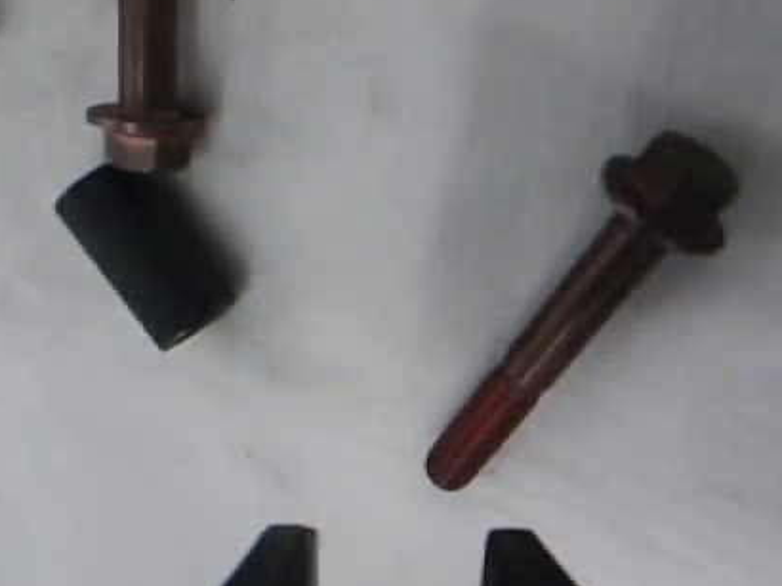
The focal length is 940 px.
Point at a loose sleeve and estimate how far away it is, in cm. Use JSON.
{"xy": [149, 258], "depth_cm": 16.7}
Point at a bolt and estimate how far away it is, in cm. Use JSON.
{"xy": [578, 315], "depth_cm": 14.2}
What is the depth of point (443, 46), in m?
0.15
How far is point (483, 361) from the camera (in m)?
0.17
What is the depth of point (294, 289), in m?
0.17
